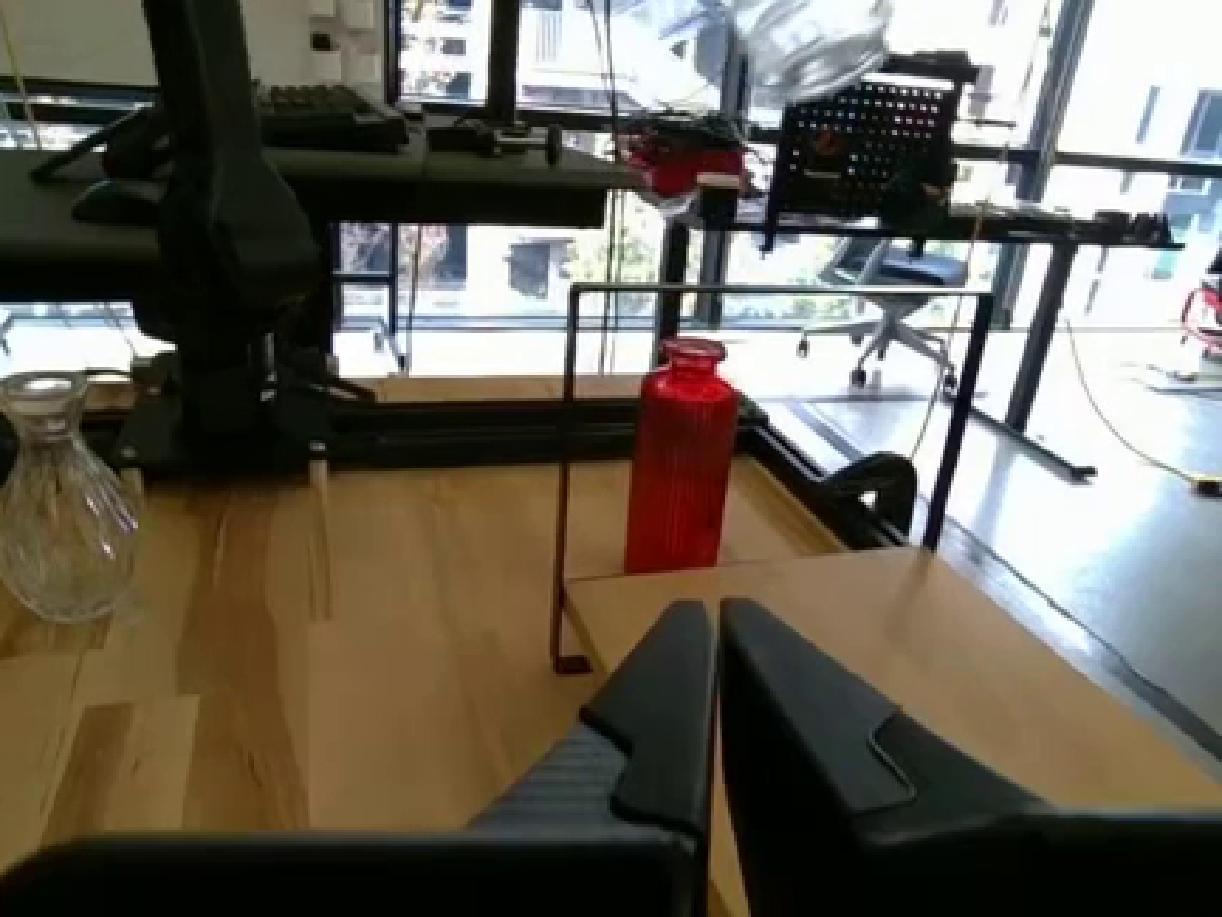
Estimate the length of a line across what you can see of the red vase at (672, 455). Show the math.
True size ≈ 4.9 cm
Opposite edges: (637, 452), (729, 462)
Apparent size = √((729 - 637)² + (462 - 452)²) = 93 px
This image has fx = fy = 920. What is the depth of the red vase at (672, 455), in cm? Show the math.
Depth = focal length · true size / apparent size = 920 · 4.9 / 93 = 48.5 cm
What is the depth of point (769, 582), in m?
0.43
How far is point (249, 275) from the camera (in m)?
0.51
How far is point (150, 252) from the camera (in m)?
0.85
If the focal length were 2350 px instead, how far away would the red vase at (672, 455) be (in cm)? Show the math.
Depth = focal length · true size / apparent size = 2350 · 4.9 / 93 = 123.8 cm
